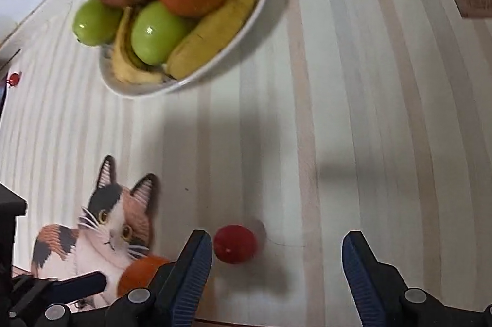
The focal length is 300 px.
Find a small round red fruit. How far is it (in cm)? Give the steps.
Location: (236, 243)
Opposite edges: (235, 224), (235, 263)
Apparent span = 263 - 224 = 39 px
Actual span ≈ 2.7 cm
Distance = focal length * actual span / apparent span = 300 * 2.7 / 39 = 20.8 cm
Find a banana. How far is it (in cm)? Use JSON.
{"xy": [217, 29], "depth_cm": 22.3}
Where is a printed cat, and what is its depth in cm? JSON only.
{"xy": [112, 237], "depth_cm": 26.1}
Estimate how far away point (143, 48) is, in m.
0.23
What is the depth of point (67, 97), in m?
0.34
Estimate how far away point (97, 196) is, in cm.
27.8
